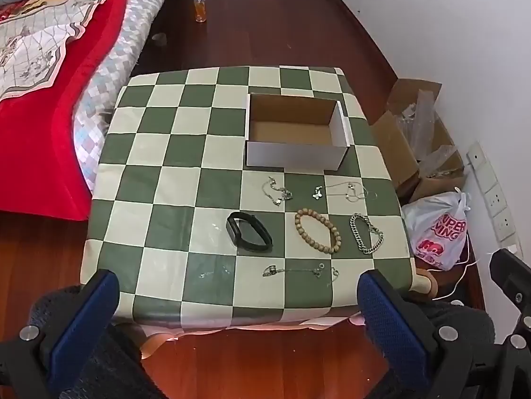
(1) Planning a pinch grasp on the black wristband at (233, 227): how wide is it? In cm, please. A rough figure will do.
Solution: Something like 5 cm.
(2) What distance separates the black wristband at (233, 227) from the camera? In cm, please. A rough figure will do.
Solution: I'd estimate 45 cm.
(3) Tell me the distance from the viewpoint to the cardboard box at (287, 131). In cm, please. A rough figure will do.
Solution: The cardboard box at (287, 131) sits about 56 cm away.
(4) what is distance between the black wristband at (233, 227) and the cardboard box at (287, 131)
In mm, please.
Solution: My estimate is 234 mm.
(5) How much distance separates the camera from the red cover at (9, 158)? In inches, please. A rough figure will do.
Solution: Looks like 22 in.
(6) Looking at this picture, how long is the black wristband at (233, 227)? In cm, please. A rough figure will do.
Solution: Somewhere around 7 cm.
